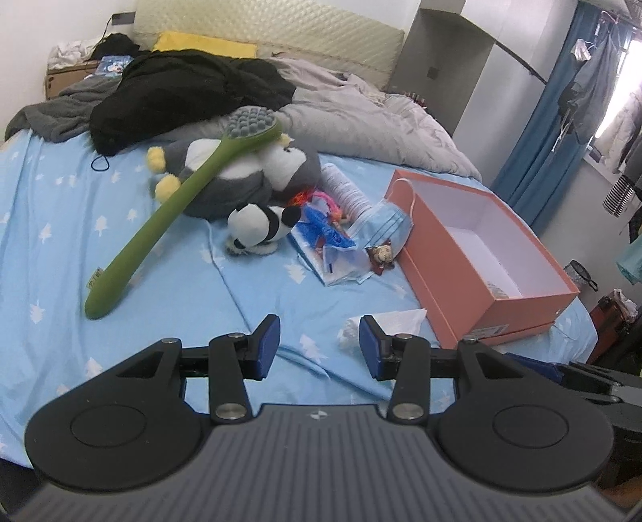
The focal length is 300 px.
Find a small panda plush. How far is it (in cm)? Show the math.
Location: (255, 227)
Endpoints: (262, 255), (265, 205)
Span in pixels = √((265 - 262)² + (255 - 205)²) = 50 px
Actual span ≈ 7.3 cm
Distance = focal length · actual span / span in pixels = 300 · 7.3 / 50 = 43.8 cm
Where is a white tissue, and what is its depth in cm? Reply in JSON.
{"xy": [393, 323], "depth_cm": 38.4}
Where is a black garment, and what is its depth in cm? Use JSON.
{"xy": [165, 91], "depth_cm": 52.7}
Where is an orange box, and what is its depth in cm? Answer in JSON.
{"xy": [513, 262], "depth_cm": 59.3}
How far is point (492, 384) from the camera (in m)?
0.06
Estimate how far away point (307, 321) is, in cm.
38.2
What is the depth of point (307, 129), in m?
0.73
